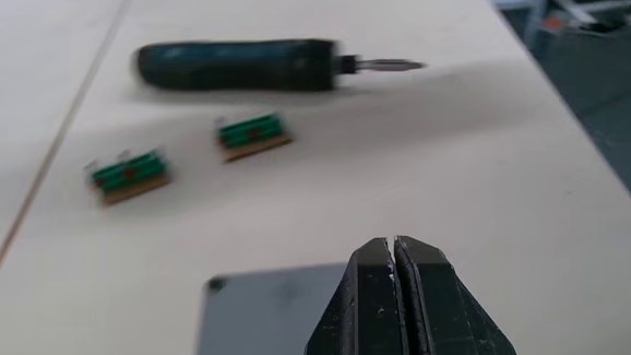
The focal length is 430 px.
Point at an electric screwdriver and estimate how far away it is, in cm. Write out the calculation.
Position in the image: (297, 64)
Edge pixels: (137, 65), (424, 65)
Apparent size = 424 − 137 = 287 px
True size ≈ 23.3 cm
Depth = focal length × true size / apparent size = 430 × 23.3 / 287 = 34.9 cm
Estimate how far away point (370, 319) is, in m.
0.067
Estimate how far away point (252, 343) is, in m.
0.152
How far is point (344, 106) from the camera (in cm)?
32.9
